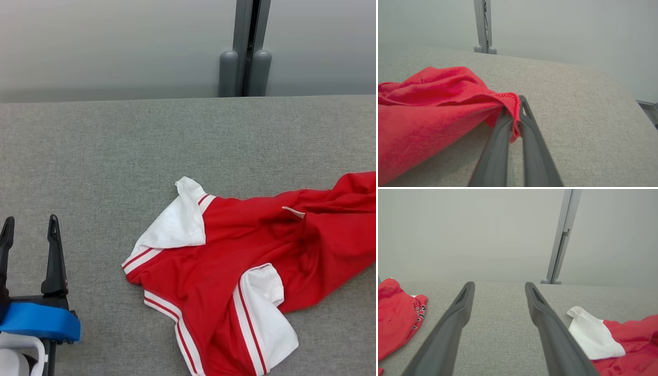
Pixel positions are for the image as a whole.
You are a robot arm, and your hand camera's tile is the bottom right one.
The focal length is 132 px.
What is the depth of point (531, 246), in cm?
64.0
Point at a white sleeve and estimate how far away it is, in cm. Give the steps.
Position in the image: (590, 334)
Endpoints: (573, 307), (609, 357)
Span in the image = sqrt((609 - 573)^2 + (357 - 307)^2) = 62 px
Physical span ≈ 10.4 cm
Distance = focal length * physical span / span in the image = 132 * 10.4 / 62 = 22.1 cm
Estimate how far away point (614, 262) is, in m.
0.66
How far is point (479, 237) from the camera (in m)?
0.62
